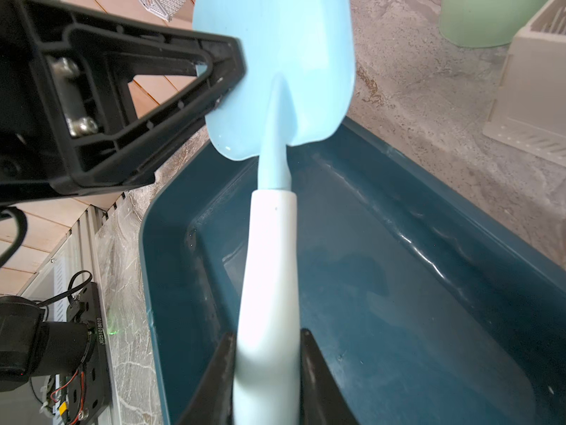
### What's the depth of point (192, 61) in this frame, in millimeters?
Close to 108 millimeters.

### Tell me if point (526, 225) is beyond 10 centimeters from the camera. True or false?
true

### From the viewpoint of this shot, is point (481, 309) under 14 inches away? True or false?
true

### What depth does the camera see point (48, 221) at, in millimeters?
Looks like 506 millimeters.

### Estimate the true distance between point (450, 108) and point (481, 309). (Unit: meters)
Somewhere around 0.173 meters.

